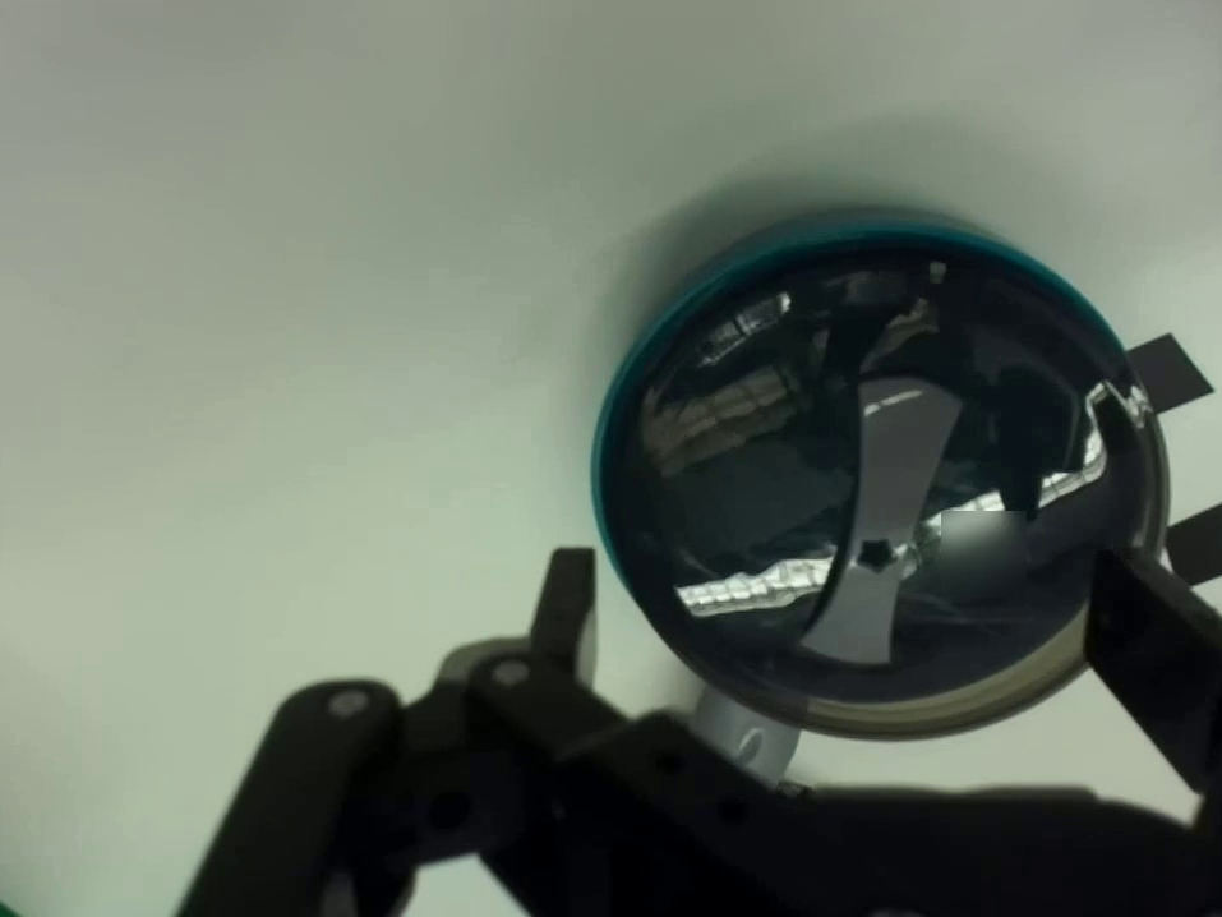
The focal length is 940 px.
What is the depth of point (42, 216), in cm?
20.6
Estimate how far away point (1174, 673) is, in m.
0.132
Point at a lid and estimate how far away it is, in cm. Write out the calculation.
Pixel: (884, 448)
Opposite edges: (736, 696), (1022, 256)
Size in pixels = √((1022 − 736)² + (696 − 256)²) = 525 px
Actual size ≈ 11.0 cm
Distance from the camera = focal length × actual size / size in pixels = 940 × 11.0 / 525 = 19.7 cm
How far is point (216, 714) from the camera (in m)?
0.276
